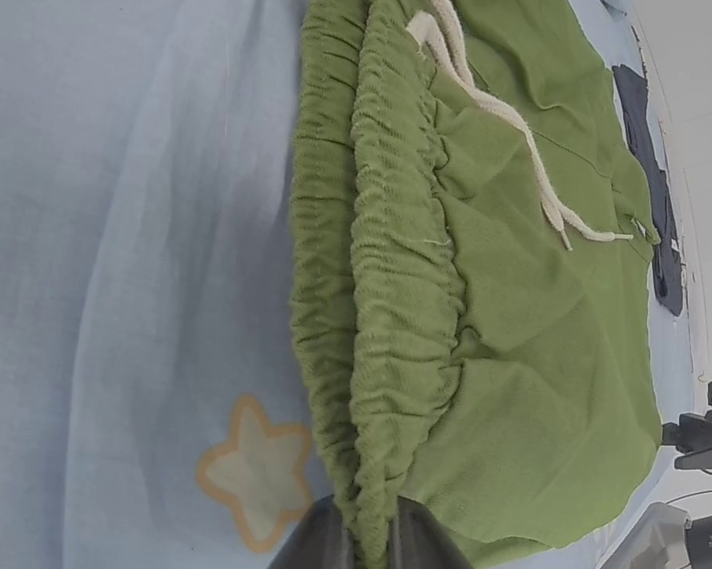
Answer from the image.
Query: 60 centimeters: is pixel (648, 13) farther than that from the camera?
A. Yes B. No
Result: A
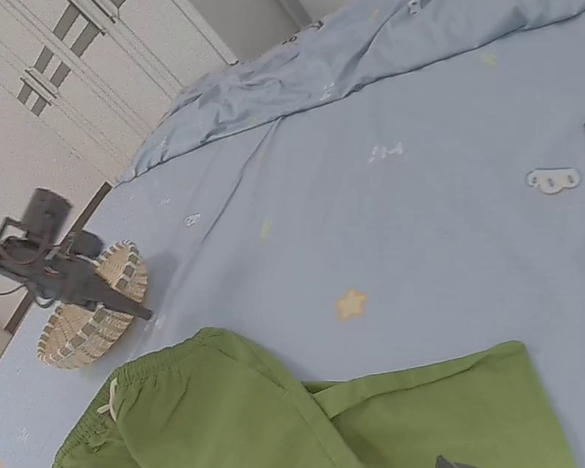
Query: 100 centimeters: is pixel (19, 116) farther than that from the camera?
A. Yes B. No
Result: A
